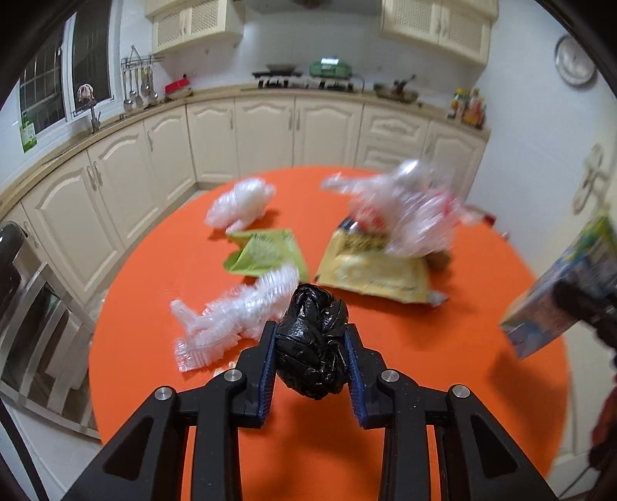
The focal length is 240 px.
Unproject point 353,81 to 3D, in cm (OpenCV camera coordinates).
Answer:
(29.2, -129.0, 131.7)

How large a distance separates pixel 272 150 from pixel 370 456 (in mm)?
1667

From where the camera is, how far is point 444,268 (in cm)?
25.7

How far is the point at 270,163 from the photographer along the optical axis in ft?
5.13

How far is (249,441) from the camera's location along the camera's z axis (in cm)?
13.3

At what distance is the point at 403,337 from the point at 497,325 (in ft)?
0.39

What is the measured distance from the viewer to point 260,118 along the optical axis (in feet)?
4.41

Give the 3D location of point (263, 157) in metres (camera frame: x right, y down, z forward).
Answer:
(-0.317, -0.756, 1.536)

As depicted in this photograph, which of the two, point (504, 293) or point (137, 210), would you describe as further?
point (137, 210)

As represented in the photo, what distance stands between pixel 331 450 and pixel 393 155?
5.103ft

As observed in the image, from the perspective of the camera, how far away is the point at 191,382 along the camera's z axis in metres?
0.15

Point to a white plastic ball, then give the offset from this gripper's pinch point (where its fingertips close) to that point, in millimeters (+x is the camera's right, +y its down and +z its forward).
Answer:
(241,200), offset (-78, -113, 138)

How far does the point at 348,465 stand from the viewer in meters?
0.12

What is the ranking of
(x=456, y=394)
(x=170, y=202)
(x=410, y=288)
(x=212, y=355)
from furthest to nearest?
1. (x=170, y=202)
2. (x=410, y=288)
3. (x=212, y=355)
4. (x=456, y=394)

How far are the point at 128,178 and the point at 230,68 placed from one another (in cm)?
129.2

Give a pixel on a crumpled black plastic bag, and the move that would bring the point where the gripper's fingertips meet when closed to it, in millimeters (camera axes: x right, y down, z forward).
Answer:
[312, 343], offset (1, -2, -24)

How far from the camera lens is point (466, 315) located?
8.23 inches

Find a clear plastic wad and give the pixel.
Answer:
(235, 312)

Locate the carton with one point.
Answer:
(536, 320)

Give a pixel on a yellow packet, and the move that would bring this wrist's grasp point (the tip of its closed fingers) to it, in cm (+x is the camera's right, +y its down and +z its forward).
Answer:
[378, 270], offset (6.1, -3.4, 8.8)

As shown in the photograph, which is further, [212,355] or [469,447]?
[212,355]

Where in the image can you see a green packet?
[266, 251]

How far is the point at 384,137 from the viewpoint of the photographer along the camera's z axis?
129.0 cm
